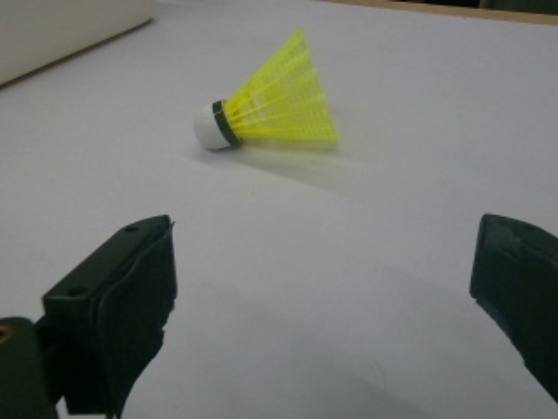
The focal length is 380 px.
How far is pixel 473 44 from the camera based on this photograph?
320 millimetres

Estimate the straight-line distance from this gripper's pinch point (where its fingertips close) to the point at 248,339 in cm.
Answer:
5.6

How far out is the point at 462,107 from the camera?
24.7 cm

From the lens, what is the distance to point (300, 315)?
0.146 meters

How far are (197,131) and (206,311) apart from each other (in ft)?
0.370

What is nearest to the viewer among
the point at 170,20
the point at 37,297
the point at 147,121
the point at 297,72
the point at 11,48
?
the point at 37,297

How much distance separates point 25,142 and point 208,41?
0.195m

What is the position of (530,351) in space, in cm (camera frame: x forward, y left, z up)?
(7.6, -5.2, -2.9)

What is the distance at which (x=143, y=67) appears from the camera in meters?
0.338

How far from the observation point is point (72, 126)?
27.0 cm

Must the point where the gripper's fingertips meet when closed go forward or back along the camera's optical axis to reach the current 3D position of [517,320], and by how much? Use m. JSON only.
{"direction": "back", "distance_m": 0.032}

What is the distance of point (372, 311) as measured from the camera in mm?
144

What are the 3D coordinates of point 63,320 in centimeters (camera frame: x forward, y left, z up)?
(6.3, 3.5, -1.8)

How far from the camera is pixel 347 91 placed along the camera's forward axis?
0.275 m

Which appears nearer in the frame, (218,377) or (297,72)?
(218,377)

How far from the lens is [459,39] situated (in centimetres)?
33.0

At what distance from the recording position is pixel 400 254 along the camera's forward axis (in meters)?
0.164

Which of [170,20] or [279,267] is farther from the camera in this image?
[170,20]

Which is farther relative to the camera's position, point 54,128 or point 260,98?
point 54,128

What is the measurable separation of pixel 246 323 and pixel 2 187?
0.580 feet

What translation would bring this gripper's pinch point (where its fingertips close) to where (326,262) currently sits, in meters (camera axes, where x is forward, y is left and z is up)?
(0.051, -0.008, -0.017)

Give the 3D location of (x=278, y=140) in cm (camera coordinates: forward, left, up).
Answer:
(23.6, 0.0, 4.3)

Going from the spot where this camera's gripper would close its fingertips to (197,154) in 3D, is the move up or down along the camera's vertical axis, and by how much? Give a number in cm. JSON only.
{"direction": "up", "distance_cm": 4.0}

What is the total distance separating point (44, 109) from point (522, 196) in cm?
32.6

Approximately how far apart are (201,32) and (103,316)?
389 mm

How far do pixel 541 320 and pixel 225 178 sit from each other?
0.166 m

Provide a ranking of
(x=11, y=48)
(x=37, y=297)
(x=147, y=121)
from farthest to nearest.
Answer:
1. (x=11, y=48)
2. (x=147, y=121)
3. (x=37, y=297)
